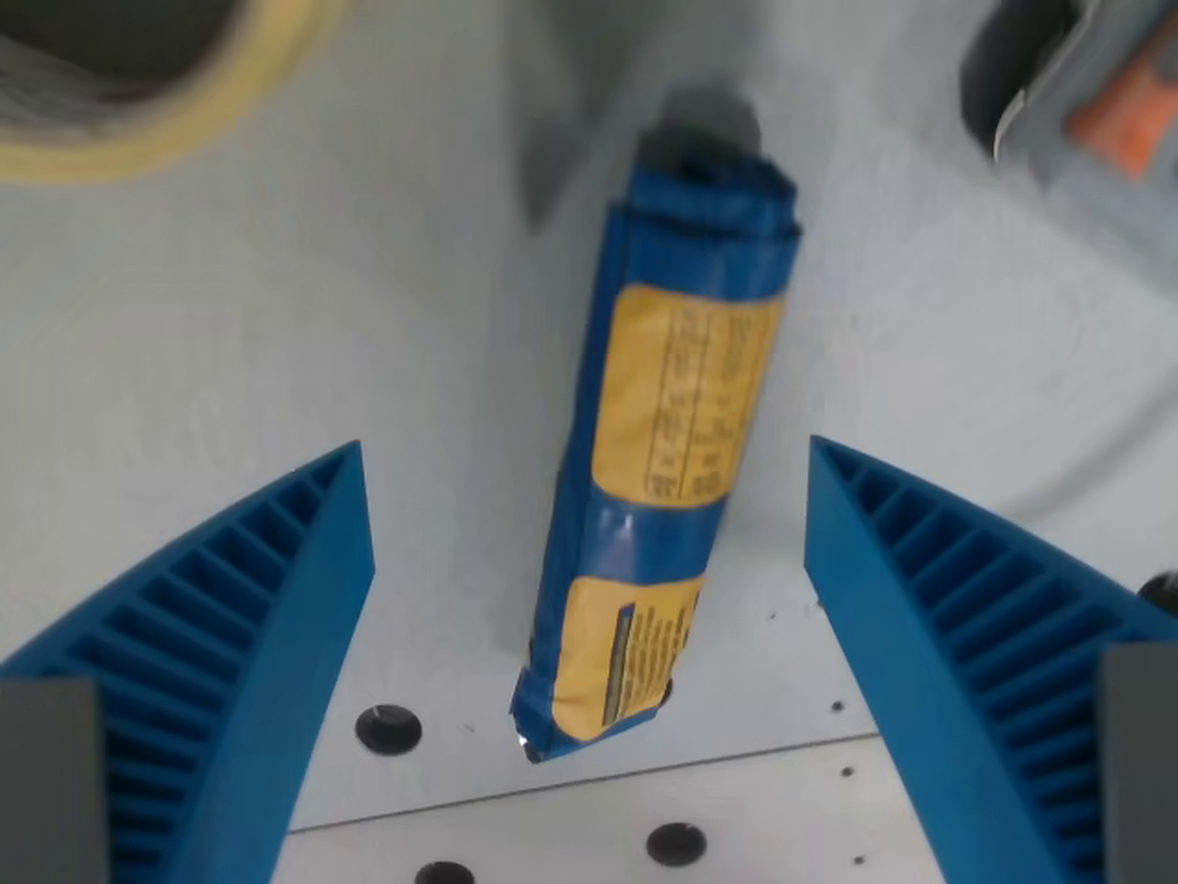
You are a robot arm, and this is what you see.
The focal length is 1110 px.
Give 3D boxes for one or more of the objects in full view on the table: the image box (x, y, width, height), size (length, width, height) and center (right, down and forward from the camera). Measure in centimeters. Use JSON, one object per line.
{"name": "blue wrapped snack bar", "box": [512, 153, 289, 608], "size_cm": [14.4, 3.7, 3.0], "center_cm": [1.2, 0.7, 25.3]}

